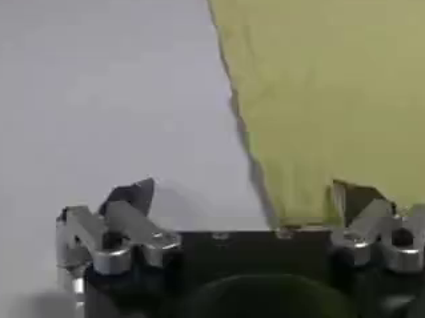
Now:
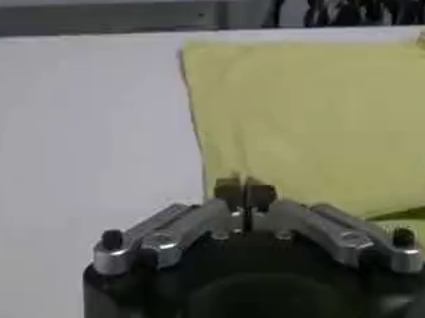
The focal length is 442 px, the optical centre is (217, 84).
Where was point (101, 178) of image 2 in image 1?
[143, 44]
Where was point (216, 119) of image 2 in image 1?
[225, 16]
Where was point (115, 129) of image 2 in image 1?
[152, 21]
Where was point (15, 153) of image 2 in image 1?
[84, 32]
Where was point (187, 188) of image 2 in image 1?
[201, 49]
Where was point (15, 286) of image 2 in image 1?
[94, 85]
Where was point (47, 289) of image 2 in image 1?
[113, 87]
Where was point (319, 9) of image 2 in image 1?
out of view
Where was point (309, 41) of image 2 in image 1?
out of view
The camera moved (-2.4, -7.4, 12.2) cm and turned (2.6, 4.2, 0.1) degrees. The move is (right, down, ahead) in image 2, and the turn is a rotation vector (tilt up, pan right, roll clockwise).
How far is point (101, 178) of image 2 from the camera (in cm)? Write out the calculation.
Same point in image 1: (143, 44)
Lens distortion: small
Without the rotation = (143, 44) rotated by (-2.6, -4.2, -0.1) degrees = (109, 64)
Shift in y = 64 - 178 = -114 px
Pixels from centre = 64 - 84 = -20 px
Depth = (focal length · move down - pixels from centre · move ahead) / shift = (442 · (-7.4) - (-20) · 12.2) / (-114) = (-3270.8 - (-244)) / (-114) = -3026.8 / (-114) = 26.6 cm
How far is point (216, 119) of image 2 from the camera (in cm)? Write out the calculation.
Same point in image 1: (225, 16)
Lens distortion: small
Without the rotation = (225, 16) rotated by (-2.6, -4.2, -0.1) degrees = (193, 36)
Shift in y = 36 - 119 = -83 px
Pixels from centre = 36 - 84 = -48 px
Depth = (focal length · move down - pixels from centre · move ahead) / shift = (442 · (-7.4) - (-48) · 12.2) / (-83) = (-3270.8 - (-585.6)) / (-83) = -2685.2 / (-83) = 32.4 cm
